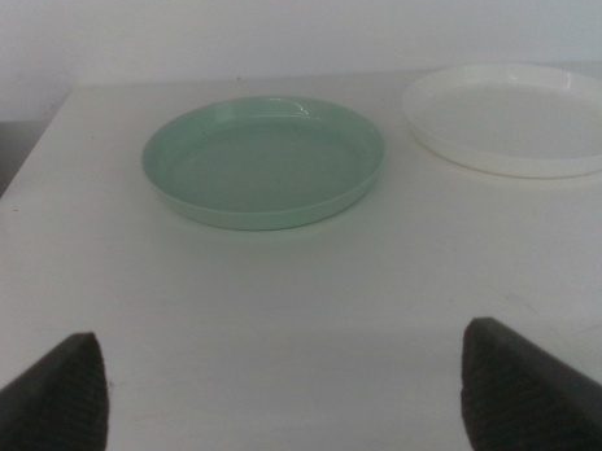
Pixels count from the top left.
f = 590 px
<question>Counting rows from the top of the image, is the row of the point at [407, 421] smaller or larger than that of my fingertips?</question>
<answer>larger</answer>
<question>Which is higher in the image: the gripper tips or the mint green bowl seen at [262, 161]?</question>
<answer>the mint green bowl seen at [262, 161]</answer>
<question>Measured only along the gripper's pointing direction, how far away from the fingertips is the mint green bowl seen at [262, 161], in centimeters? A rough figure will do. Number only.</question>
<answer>36</answer>
